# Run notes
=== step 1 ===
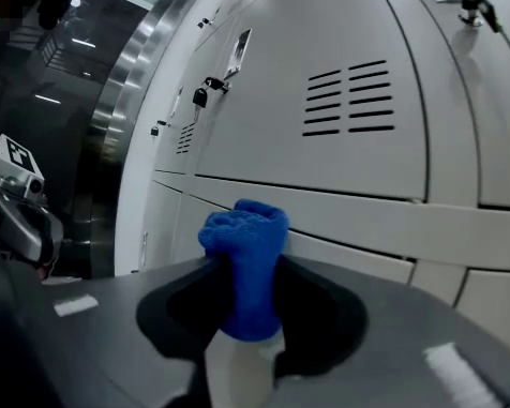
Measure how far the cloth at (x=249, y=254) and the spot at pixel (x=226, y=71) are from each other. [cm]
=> 28.5
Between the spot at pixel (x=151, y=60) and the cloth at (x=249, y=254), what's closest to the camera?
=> cloth at (x=249, y=254)
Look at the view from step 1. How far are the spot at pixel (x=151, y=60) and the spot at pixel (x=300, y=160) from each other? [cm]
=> 62.4
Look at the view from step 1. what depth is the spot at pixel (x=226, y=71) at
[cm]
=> 21.7
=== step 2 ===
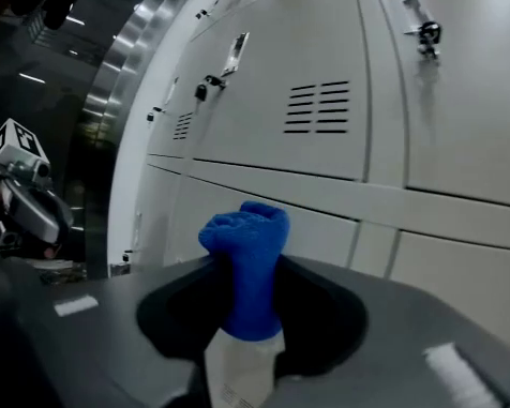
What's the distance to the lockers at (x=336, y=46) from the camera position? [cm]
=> 12.9
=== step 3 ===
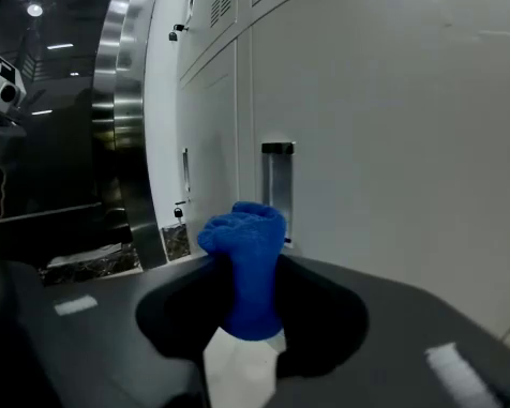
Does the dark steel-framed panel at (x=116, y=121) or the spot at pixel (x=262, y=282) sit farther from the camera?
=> dark steel-framed panel at (x=116, y=121)
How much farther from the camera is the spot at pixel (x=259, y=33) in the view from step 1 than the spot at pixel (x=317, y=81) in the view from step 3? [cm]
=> 7.6
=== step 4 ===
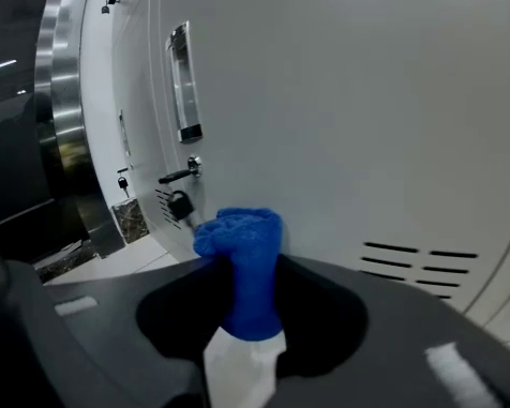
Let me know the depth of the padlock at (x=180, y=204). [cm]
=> 14.4
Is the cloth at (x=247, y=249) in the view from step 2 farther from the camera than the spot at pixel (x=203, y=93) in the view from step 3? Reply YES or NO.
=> NO
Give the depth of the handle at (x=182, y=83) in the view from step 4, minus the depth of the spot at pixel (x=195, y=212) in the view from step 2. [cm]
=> -13.7
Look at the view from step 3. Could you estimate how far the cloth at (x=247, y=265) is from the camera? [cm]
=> 9.4
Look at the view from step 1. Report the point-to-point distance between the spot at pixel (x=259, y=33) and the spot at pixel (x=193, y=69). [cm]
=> 29.4
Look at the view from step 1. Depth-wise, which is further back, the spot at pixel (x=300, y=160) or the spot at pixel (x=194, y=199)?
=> spot at pixel (x=194, y=199)
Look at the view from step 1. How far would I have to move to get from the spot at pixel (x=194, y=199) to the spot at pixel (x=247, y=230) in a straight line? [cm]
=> 15.6
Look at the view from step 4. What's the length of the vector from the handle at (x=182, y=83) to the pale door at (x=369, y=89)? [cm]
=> 14.4
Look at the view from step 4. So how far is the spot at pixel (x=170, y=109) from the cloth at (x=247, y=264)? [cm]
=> 16.4
